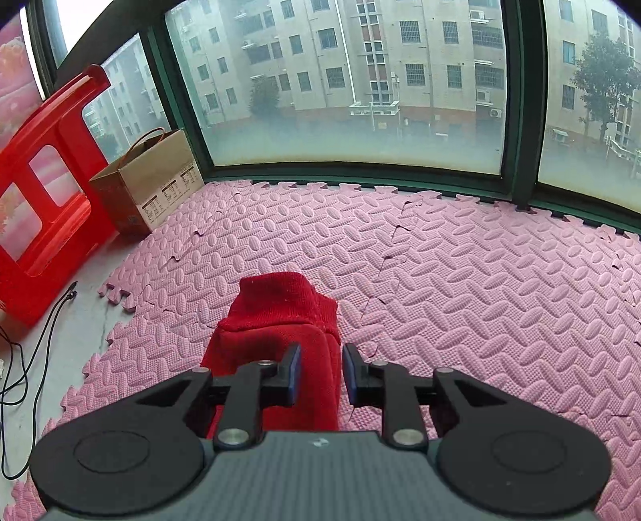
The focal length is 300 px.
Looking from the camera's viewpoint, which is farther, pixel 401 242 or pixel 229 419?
pixel 401 242

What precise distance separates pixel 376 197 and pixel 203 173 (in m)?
0.379

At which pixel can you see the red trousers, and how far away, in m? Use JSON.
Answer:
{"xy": [281, 317], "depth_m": 0.191}

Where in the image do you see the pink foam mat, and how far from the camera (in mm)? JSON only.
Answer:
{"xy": [461, 289], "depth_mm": 253}

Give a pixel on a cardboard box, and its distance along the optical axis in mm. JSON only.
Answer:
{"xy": [156, 180], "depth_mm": 454}

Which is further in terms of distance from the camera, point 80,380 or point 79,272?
point 79,272

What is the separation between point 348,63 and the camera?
34.3 centimetres

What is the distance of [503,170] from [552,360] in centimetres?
28.2

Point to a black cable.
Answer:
(31, 359)

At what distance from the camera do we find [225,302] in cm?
29.8

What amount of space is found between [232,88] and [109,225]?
378 millimetres

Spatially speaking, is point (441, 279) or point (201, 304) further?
point (201, 304)

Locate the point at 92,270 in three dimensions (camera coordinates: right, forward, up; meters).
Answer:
(-0.426, 0.439, 0.013)

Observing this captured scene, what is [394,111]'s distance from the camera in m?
0.372

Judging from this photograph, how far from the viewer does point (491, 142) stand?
334 mm

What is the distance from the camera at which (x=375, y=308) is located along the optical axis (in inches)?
10.20

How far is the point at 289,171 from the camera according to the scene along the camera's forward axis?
494 millimetres

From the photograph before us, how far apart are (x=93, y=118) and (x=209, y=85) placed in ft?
1.306

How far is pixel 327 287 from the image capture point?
0.286 meters

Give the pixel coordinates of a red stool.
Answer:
(45, 194)

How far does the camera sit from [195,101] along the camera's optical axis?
47.8cm

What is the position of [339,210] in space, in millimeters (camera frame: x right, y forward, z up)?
(25, 377, 86)
